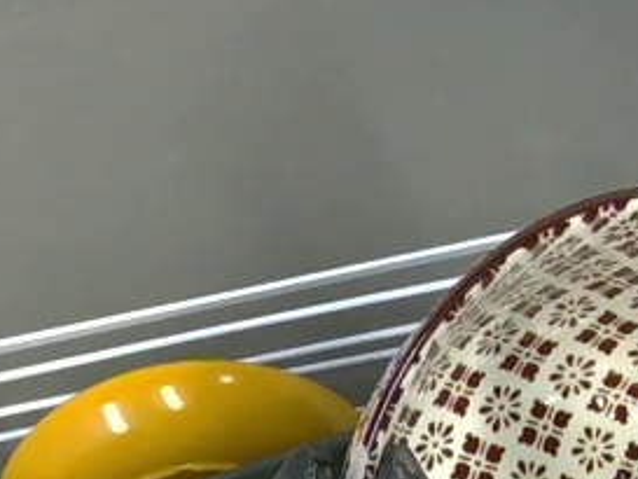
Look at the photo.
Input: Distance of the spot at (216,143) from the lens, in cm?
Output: About 46.1 cm.
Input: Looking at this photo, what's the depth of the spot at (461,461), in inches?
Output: Its depth is about 6.7 in.
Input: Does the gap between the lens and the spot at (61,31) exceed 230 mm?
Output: Yes.
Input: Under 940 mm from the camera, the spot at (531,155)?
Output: Yes.
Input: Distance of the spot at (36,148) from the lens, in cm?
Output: About 46.3 cm from the camera.
